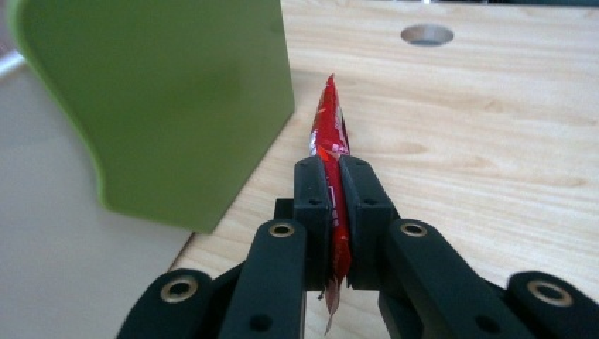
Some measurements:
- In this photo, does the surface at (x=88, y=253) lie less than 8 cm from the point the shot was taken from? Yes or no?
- No
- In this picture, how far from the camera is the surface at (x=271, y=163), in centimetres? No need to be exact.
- 21 cm
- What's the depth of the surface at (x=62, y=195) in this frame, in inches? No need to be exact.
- 4 in
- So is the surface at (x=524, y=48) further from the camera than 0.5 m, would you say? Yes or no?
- No
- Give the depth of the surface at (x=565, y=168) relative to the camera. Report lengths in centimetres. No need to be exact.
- 18 cm
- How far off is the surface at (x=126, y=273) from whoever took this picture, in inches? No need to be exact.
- 5 in
